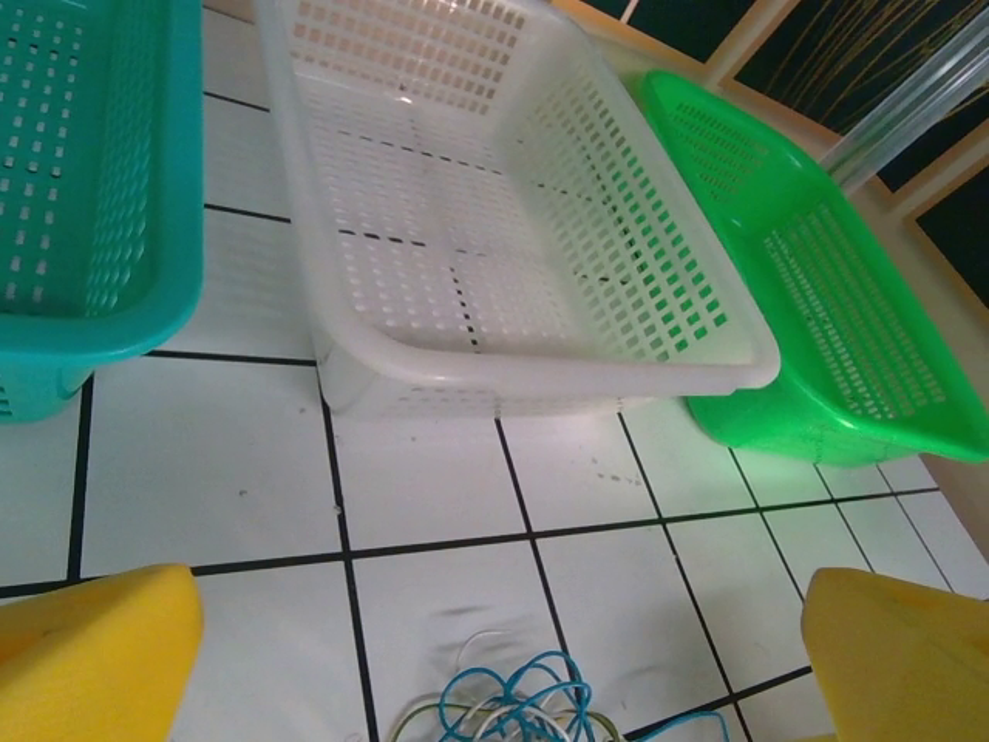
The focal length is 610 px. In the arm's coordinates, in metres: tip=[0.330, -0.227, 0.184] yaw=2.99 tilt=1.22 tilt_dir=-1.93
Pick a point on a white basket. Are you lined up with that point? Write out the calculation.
White basket: pixel (513, 255)
Spot straight below the gripper: below the picture
Gap right in the picture ≈ 0.105 m
Gap up in the picture ≈ 0.315 m
Picture right, in the arm's axes = (cos(yaw), sin(yaw)) = (cos(2.99), sin(2.99)) = (-0.989, 0.151)
Picture up, in the arm's axes = (-sin(yaw), cos(yaw)) = (-0.151, -0.989)
Move = gap right * picture right + gap up * picture up = 0.105 * (-0.989, 0.151) + 0.315 * (-0.151, -0.989) = (-0.151, -0.296) m
Target = tip + move = (0.330, -0.227) + (-0.151, -0.296) = (0.179, -0.523) m
Length of the move = sqrt((-0.151)^2 + (-0.296)^2) = 0.332 m
Lined up (within 0.02 m)? 0.332 >= 0.02, so no
